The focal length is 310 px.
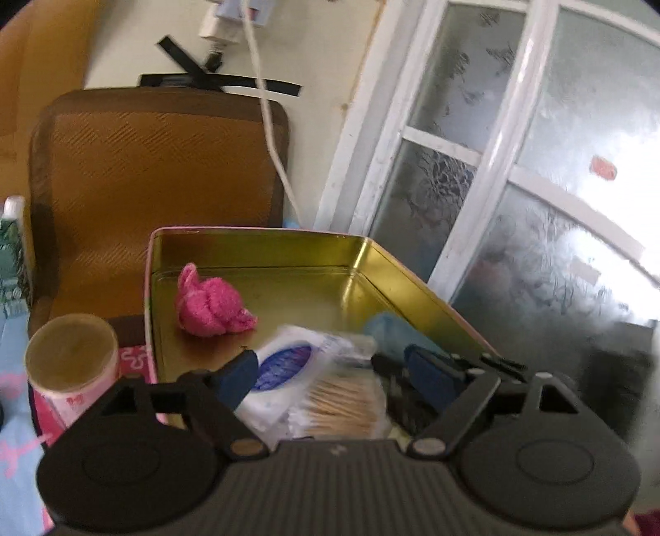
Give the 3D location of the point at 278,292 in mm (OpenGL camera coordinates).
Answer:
(-77, -13, -390)

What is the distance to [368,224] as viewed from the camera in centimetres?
53.5

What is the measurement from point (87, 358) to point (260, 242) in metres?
0.26

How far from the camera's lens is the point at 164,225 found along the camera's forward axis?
1.141 feet

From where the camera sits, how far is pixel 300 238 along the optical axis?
40.8 centimetres

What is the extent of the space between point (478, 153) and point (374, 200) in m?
0.20

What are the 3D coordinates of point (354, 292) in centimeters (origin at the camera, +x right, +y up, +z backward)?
(2.3, -1.5, -45.6)

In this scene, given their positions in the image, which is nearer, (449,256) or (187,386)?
(187,386)

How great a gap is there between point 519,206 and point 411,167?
20.0 centimetres

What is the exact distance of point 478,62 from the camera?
0.33 metres

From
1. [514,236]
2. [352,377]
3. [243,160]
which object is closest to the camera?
[352,377]

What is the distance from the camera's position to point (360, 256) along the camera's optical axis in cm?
46.6

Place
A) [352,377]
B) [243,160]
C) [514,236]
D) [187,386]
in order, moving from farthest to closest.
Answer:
[243,160], [514,236], [352,377], [187,386]

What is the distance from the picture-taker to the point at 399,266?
40.6 cm

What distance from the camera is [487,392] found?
3.34 inches

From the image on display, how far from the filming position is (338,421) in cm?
19.8

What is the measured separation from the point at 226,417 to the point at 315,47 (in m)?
0.48

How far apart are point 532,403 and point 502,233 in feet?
1.04

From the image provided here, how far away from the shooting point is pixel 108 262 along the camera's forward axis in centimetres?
31.5

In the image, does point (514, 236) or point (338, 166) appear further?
point (338, 166)

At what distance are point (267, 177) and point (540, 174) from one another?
0.36 meters

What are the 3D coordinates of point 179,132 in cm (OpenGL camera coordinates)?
(-19.0, 17.8, -30.1)

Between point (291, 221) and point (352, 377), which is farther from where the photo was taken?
point (291, 221)
